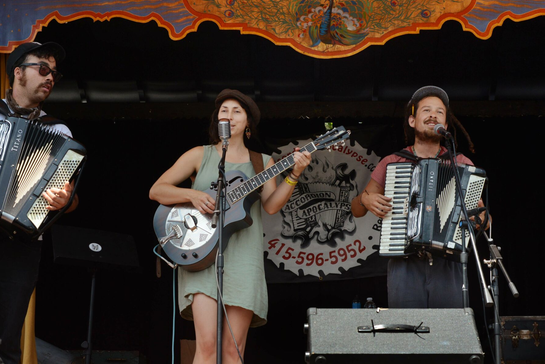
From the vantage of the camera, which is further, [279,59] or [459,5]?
[279,59]

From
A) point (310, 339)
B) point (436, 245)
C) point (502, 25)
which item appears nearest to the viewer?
point (310, 339)

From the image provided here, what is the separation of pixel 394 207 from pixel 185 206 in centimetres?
129

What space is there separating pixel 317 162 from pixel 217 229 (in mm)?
2743

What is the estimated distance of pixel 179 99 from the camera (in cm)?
724

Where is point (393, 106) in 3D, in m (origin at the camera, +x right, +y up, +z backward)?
(1.14, 0.71, -7.32)

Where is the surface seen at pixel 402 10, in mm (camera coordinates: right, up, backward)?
(841, 1104, -5042)

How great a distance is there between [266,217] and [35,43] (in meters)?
2.92

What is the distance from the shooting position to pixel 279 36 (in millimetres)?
5064

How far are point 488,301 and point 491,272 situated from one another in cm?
22

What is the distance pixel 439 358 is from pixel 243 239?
5.20 ft

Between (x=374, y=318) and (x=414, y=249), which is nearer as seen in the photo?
(x=374, y=318)

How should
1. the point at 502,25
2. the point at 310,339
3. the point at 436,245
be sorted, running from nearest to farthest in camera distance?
the point at 310,339 → the point at 436,245 → the point at 502,25

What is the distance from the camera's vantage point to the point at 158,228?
4.83 metres

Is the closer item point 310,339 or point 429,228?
point 310,339

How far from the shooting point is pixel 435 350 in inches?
139

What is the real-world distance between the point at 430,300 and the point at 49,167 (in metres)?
2.32

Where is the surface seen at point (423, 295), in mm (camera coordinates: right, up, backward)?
(905, -680, -4647)

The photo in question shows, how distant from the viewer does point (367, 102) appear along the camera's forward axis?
7301 mm

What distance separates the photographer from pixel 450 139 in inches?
174

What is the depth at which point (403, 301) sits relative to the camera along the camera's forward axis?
15.3 ft

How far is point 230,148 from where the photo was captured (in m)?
4.97

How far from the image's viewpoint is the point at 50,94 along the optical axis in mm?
7171
